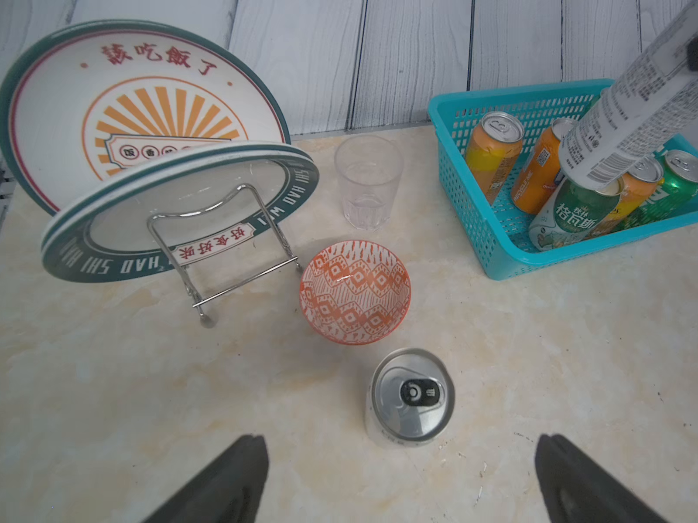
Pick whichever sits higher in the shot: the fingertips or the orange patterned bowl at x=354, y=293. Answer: The orange patterned bowl at x=354, y=293
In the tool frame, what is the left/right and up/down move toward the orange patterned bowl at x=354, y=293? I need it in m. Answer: Left by 0.045 metres, then down by 0.086 metres
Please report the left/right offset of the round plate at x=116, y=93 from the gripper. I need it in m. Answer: Left by 0.201 metres
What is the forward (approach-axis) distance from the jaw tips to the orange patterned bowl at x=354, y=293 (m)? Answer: 0.241 metres
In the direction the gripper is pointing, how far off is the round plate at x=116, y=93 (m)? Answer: 0.185 metres
